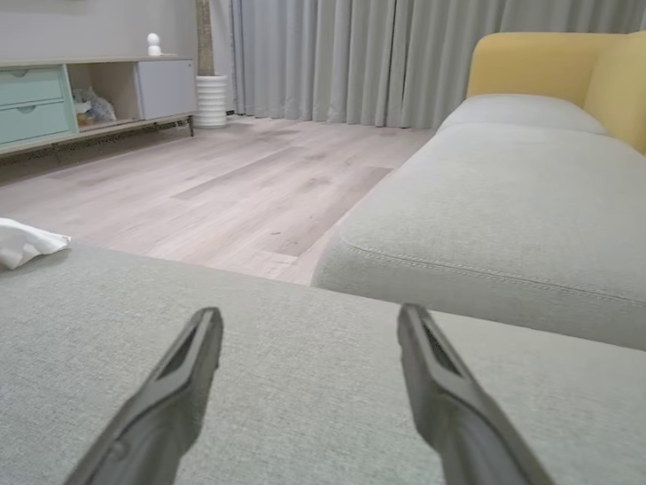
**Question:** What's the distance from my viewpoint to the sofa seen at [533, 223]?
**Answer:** 22.7 in.

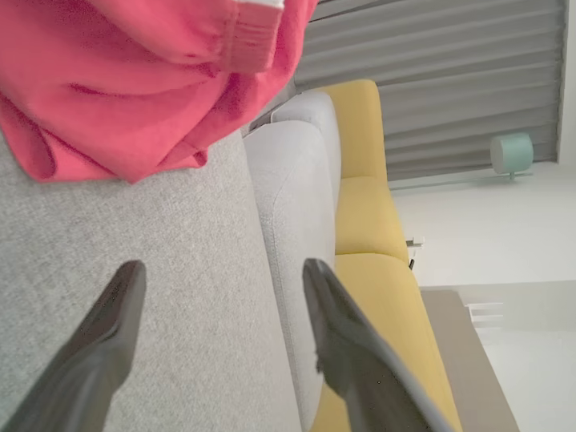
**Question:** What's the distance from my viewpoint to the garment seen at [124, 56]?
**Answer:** 4.6 in.

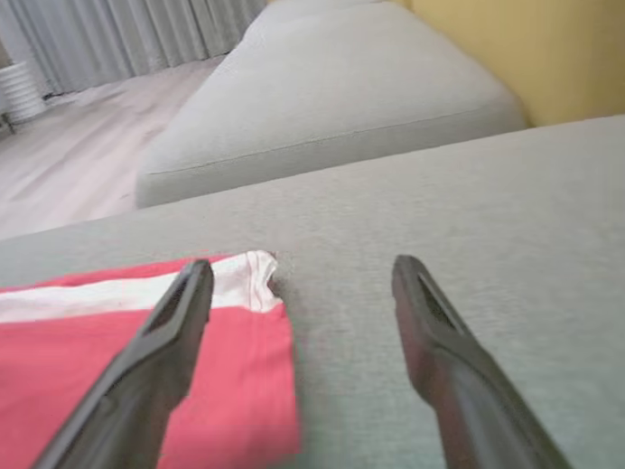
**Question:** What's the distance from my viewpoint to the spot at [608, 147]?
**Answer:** 13.2 in.

